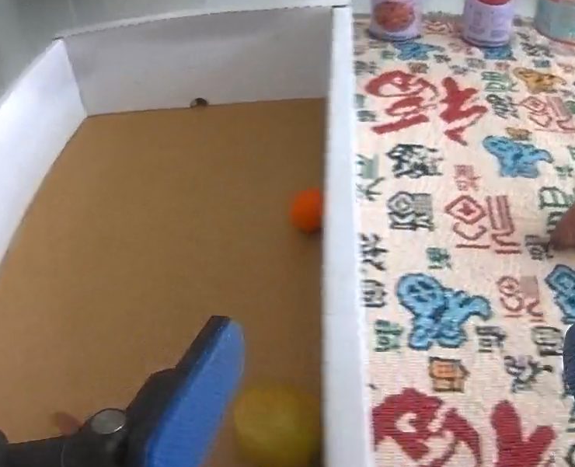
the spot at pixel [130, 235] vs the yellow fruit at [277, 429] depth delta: 6.2 inches
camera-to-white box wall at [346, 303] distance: 7.6 inches
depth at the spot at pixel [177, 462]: 3.3 inches
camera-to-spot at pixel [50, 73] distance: 16.7 inches
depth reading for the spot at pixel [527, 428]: 9.1 inches
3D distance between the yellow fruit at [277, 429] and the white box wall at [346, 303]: 2.9 inches
